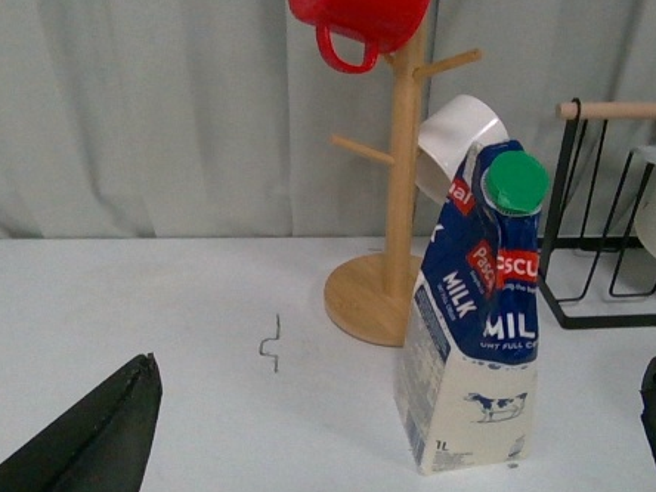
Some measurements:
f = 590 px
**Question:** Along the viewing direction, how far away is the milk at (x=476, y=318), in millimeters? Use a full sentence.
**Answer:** The milk at (x=476, y=318) lies at roughly 314 millimeters from the camera.

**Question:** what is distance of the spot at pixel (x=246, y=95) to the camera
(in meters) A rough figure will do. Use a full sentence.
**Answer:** From the lens, the spot at pixel (x=246, y=95) is about 0.52 meters away.

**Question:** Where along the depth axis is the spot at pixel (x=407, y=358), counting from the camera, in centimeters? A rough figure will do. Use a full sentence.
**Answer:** The spot at pixel (x=407, y=358) has a depth from the camera of 40 centimeters.

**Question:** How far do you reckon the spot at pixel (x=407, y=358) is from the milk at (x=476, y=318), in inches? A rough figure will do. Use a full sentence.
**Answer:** The segment joining the spot at pixel (x=407, y=358) and the milk at (x=476, y=318) has a length of 4 inches.

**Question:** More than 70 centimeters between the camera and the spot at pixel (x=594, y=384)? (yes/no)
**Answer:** no

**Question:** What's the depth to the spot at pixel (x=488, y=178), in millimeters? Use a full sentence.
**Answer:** The spot at pixel (x=488, y=178) sits 283 millimeters from the camera.

